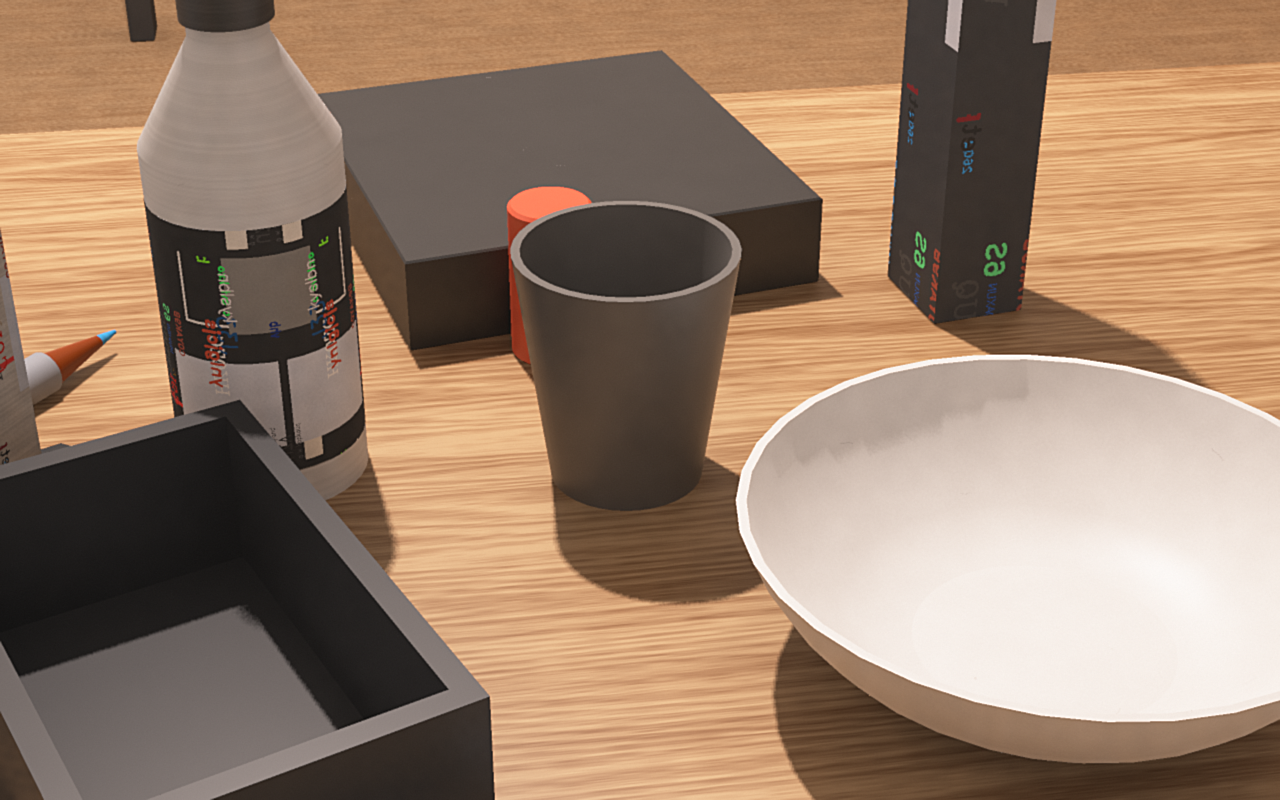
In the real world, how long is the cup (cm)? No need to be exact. 11
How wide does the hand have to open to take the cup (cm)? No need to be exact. 7
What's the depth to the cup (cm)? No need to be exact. 62
